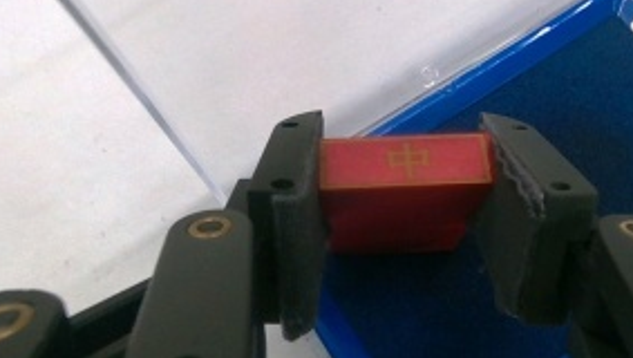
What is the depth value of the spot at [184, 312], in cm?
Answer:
6.2 cm
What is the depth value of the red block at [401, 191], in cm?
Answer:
9.7 cm
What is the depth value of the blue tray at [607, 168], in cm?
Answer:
12.3 cm
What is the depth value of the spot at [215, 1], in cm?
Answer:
17.8 cm
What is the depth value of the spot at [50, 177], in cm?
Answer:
16.1 cm
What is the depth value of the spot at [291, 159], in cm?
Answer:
9.2 cm
